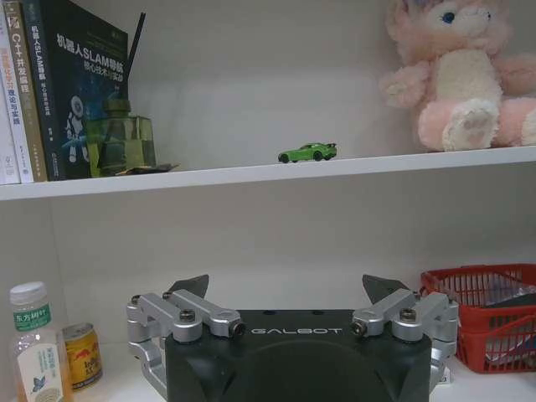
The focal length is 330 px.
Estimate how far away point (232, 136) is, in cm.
62.8
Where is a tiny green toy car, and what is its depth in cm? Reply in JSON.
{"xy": [309, 152], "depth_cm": 44.2}
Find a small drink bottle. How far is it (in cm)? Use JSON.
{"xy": [36, 353], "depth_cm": 44.2}
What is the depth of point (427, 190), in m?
0.632
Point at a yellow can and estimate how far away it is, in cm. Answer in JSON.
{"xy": [80, 356], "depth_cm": 52.8}
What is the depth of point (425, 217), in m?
0.639
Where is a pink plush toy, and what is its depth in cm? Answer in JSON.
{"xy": [465, 75], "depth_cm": 47.8}
